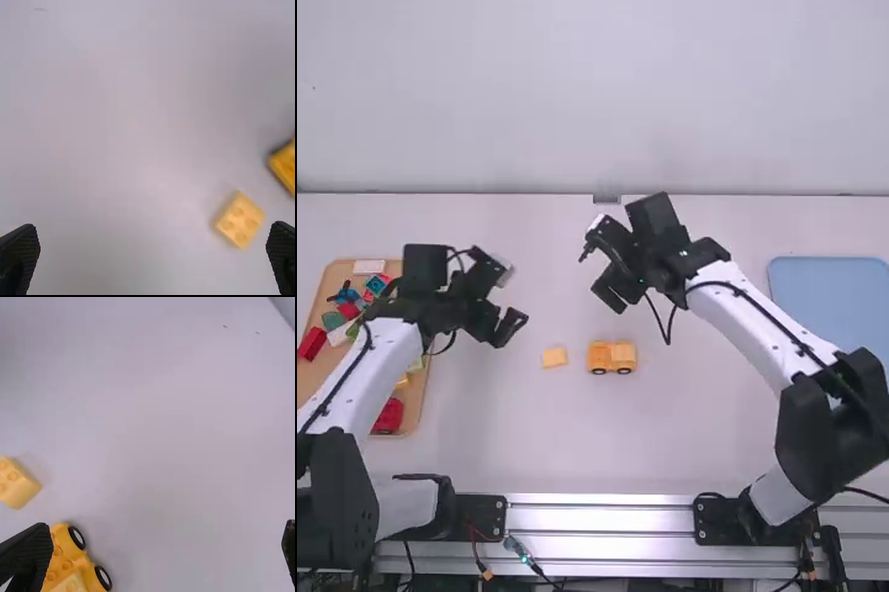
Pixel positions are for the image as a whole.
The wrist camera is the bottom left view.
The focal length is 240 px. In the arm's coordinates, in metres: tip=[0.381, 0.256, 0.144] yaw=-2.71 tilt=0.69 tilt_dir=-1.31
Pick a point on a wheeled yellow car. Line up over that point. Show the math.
Wheeled yellow car: pixel (66, 559)
Spot straight below the gripper: (144, 513)
Offset right in the image ≈ -0.075 m
Offset up in the image ≈ -0.040 m
Image right, in the arm's axes = (cos(yaw), sin(yaw)) = (cos(-2.71), sin(-2.71)) = (-0.908, -0.418)
Image up, in the arm's axes = (-sin(yaw), cos(yaw)) = (0.418, -0.908)
Move = offset right * image right + offset up * image up = -0.075 * (-0.908, -0.418) + (-0.040) * (0.418, -0.908) = (0.051, 0.068) m
Goal = tip + move = (0.381, 0.256) + (0.051, 0.068) = (0.432, 0.324) m
Distance to move = sqrt(0.051^2 + 0.068^2) = 0.085 m
Lined up to begin with (within 0.02 m)? 0.085 >= 0.02, so no
